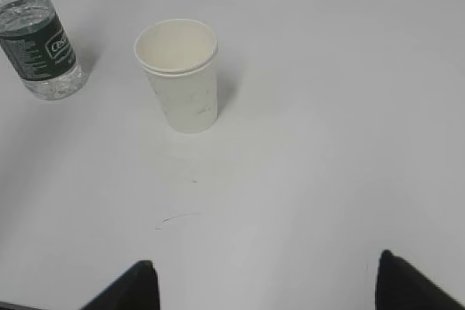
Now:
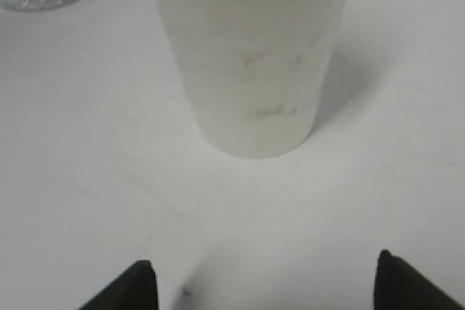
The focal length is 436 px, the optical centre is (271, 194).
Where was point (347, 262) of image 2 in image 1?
[246, 157]
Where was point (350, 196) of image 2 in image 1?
[241, 135]
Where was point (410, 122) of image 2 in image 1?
[257, 98]
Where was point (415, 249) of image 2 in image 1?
[269, 146]
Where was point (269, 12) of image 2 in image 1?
[196, 81]
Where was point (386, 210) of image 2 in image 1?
[256, 136]
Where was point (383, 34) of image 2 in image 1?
[235, 59]
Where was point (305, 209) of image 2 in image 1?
[225, 144]
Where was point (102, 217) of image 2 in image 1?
[149, 170]
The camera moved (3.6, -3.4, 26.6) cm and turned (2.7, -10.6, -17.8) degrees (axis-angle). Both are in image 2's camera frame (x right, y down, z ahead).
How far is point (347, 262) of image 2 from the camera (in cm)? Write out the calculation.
Match in image 1: (246, 157)
Lens distortion: small
With the camera's turn undone = (246, 157) rotated by (-2.7, 10.6, 17.8) degrees = (335, 184)
Shift in y = 184 − 262 = -78 px
Pixels from centre = 184 − 194 = -10 px
Depth = (focal length × move down − pixels from centre × move ahead) ÷ shift = (436 × (-3.4) − (-10) × 26.6) ÷ (-78) = (-1482.4 − (-266)) ÷ (-78) = -1216.4 ÷ (-78) = 15.6 cm
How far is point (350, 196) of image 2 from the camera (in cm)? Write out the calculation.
Match in image 1: (241, 135)
Lens distortion: small
With the camera's turn undone = (241, 135) rotated by (-2.7, 10.6, 17.8) degrees = (337, 161)
Shift in y = 161 − 196 = -35 px
Pixels from centre = 161 − 194 = -33 px
Depth = (focal length × move down − pixels from centre × move ahead) ÷ shift = (436 × (-3.4) − (-33) × 26.6) ÷ (-35) = (-1482.4 − (-877.8)) ÷ (-35) = -604.6 ÷ (-35) = 17.3 cm
